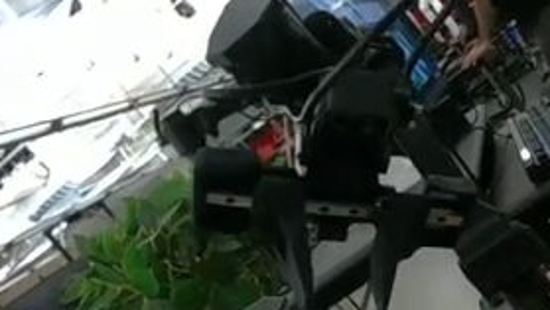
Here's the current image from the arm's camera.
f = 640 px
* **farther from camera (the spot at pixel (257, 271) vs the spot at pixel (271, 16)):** The spot at pixel (257, 271)
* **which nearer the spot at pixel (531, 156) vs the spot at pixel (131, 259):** The spot at pixel (131, 259)
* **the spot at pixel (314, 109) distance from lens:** 417mm
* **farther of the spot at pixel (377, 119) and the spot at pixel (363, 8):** The spot at pixel (363, 8)
